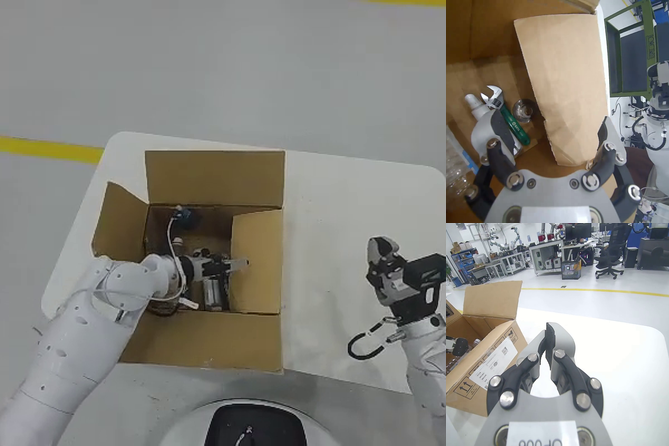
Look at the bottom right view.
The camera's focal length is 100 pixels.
Euclidean the point at (x=577, y=317)–the box at (x=484, y=357) (inches):
16.1
Distance (the point at (x=453, y=279), the point at (x=475, y=281)) (inches):
44.7
the point at (x=482, y=373) distance from the point at (x=614, y=237) (inches):
109.8
depth of the point at (x=453, y=279) (inches):
135.4
shallower of the point at (x=482, y=373) and the point at (x=577, y=317):
point at (x=482, y=373)
